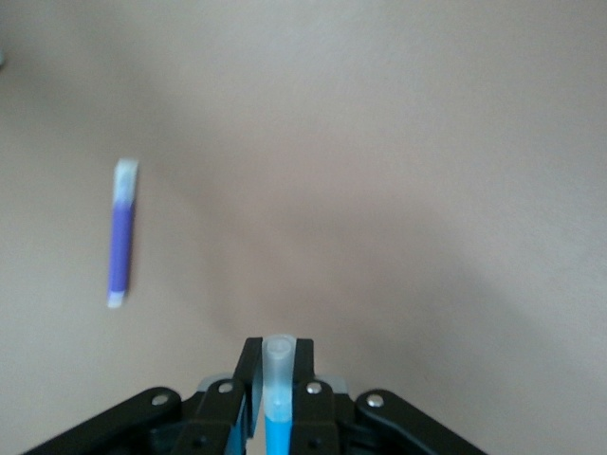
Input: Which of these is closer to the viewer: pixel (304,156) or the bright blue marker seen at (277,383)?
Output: the bright blue marker seen at (277,383)
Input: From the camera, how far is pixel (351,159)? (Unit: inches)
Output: approx. 10.9 inches
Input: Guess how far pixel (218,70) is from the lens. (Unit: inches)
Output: approx. 10.8 inches
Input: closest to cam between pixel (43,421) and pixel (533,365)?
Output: pixel (533,365)
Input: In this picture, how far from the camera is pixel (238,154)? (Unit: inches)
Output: approx. 11.4 inches
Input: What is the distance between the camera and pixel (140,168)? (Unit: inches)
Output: approx. 12.0 inches
